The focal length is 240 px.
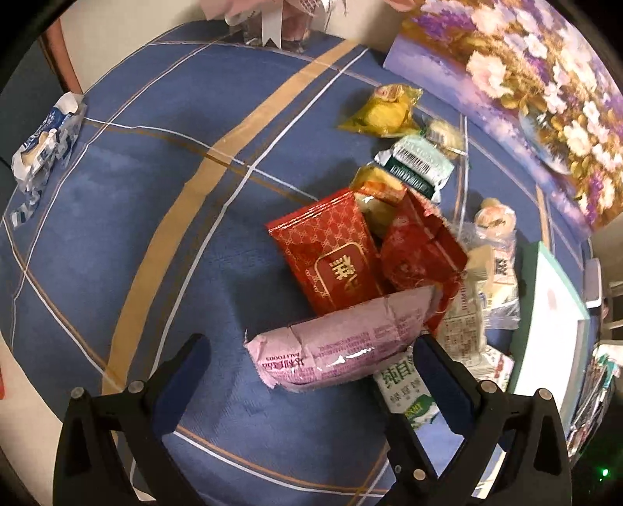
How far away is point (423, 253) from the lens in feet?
0.373

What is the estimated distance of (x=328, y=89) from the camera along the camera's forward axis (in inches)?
9.00

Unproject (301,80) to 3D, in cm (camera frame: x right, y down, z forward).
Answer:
(-1.1, -22.8, 22.7)

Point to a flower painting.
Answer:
[525, 90]

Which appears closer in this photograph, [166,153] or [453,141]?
[166,153]

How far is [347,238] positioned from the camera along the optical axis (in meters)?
0.150

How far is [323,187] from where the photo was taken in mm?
191

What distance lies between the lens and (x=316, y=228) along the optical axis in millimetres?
150

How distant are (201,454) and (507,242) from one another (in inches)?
12.32

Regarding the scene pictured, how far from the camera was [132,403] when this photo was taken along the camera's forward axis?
0.051 meters

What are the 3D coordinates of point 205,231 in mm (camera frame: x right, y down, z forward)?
(-79, -27, 167)

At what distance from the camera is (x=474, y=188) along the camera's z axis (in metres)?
0.226

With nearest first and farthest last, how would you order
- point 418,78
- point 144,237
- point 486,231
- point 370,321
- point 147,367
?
point 370,321
point 147,367
point 144,237
point 486,231
point 418,78

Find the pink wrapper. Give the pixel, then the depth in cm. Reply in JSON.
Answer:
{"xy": [338, 344], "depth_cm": 10.9}

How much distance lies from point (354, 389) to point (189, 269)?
14.8 centimetres

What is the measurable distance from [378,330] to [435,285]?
1.47 inches

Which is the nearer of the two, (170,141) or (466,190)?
(170,141)

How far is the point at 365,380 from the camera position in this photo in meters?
0.159

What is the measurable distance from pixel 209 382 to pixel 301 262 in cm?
10.6
